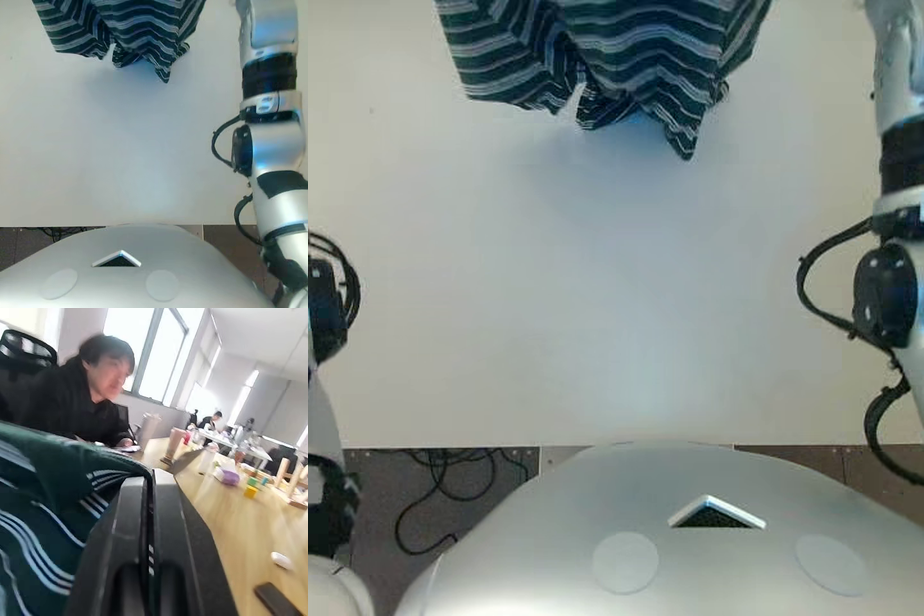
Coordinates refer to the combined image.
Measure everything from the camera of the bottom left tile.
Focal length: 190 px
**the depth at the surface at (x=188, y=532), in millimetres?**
Looks like 61 millimetres.

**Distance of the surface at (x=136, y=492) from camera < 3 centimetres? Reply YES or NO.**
NO.

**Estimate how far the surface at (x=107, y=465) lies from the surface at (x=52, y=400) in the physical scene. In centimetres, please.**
My estimate is 81.8 centimetres.

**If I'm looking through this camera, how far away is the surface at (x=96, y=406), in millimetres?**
Around 905 millimetres.

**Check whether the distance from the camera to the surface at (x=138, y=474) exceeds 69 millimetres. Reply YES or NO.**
YES.

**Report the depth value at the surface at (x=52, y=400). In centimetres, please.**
Estimated at 77.8 centimetres.

